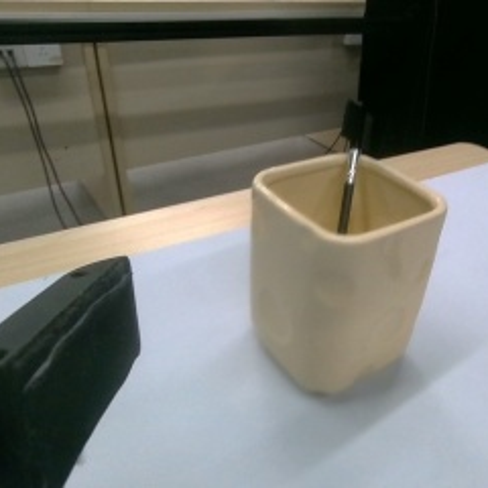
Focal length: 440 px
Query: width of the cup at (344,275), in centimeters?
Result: I'd say 9.5 centimeters.
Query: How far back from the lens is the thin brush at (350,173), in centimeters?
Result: The depth is 25.6 centimeters.
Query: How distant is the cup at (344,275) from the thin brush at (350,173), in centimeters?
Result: It comes to 8.3 centimeters.
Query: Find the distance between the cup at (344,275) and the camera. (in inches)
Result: I'd estimate 7.6 inches.
